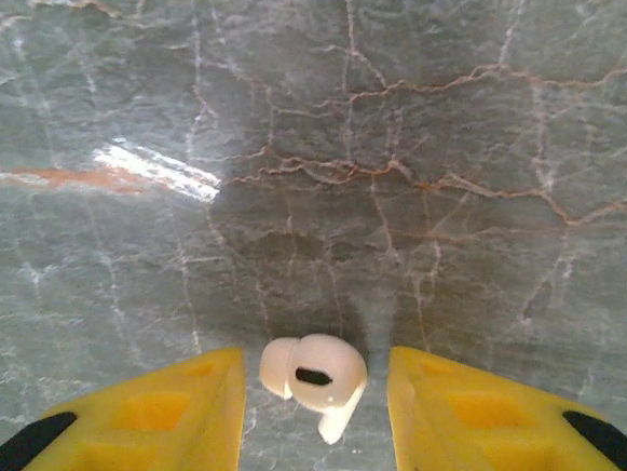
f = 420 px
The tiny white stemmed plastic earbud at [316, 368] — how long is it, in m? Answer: 0.023 m
